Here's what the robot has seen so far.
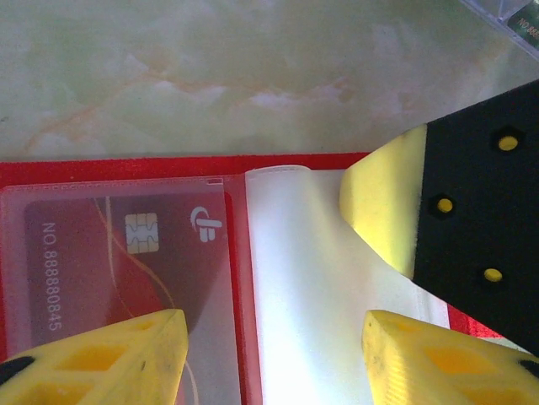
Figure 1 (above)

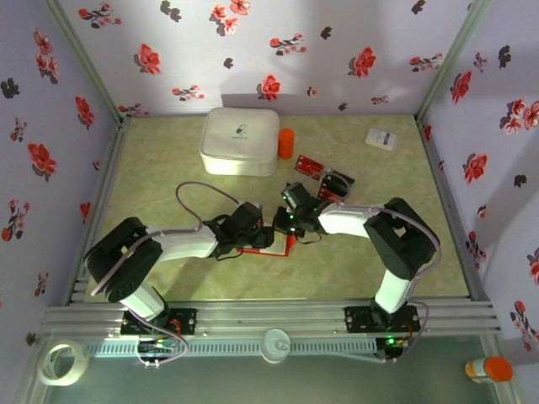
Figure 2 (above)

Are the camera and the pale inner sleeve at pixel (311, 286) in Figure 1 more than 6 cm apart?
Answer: yes
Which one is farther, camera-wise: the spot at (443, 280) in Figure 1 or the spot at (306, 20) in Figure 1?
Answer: the spot at (306, 20) in Figure 1
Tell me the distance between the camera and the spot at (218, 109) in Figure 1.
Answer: ~10.7 cm
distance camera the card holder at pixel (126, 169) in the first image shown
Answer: ~9.5 cm
